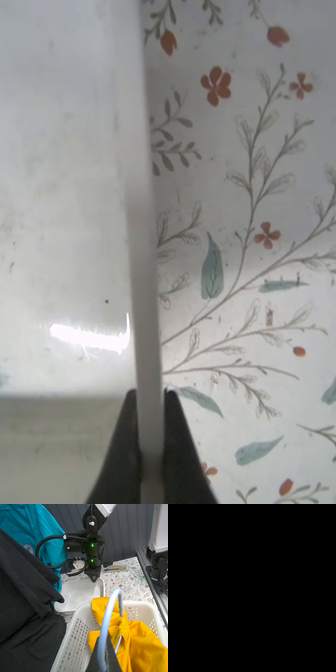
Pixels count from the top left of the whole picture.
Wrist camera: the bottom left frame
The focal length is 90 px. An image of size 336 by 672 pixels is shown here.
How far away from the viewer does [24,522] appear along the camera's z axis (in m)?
0.331

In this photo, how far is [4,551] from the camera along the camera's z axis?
25.8 cm

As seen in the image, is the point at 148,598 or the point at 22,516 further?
the point at 148,598

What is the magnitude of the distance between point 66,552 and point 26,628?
0.922 ft

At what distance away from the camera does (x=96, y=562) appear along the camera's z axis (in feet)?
1.196

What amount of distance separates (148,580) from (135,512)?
38.8cm

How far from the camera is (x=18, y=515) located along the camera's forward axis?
12.66 inches

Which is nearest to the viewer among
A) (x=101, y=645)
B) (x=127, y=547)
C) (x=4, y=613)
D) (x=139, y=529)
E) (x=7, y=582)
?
(x=101, y=645)

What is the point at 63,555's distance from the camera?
36.4cm

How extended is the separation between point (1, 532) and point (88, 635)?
1.153ft

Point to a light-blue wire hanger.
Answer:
[108,611]

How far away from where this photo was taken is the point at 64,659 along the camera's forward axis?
0.861 ft

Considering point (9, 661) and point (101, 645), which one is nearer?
point (101, 645)

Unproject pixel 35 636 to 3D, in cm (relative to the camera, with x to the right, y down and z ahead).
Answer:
(-17.0, 16.5, 38.2)

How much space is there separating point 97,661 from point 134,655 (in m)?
0.221

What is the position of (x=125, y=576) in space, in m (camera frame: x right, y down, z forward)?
(0.241, -0.063, 0.511)

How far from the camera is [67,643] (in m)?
0.284

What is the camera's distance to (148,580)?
16.58 inches
